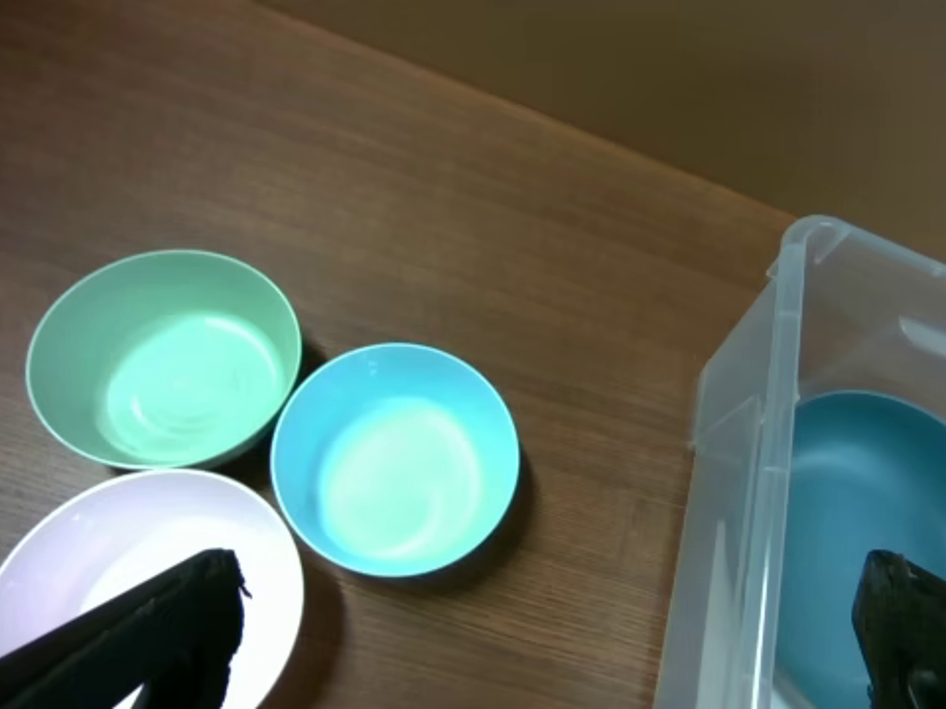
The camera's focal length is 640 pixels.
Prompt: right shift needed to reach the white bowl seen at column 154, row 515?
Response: no

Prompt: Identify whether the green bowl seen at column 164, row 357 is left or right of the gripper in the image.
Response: left

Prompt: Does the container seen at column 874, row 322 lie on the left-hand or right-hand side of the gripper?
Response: right

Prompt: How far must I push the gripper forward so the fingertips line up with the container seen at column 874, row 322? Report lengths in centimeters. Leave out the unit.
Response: 28.1

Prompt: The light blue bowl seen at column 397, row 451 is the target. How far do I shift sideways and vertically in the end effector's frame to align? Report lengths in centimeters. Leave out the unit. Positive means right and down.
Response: [-8.9, 13.6]

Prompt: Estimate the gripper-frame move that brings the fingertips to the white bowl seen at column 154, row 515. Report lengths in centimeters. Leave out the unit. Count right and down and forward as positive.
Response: [-18.8, 12.6, 16.5]

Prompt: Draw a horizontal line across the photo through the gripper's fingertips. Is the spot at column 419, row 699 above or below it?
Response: below

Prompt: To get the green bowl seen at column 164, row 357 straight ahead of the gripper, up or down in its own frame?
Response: down

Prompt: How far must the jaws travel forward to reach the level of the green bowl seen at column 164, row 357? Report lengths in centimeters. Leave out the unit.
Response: 24.7

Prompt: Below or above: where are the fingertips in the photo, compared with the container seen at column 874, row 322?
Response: below

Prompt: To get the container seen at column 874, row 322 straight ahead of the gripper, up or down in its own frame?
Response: down

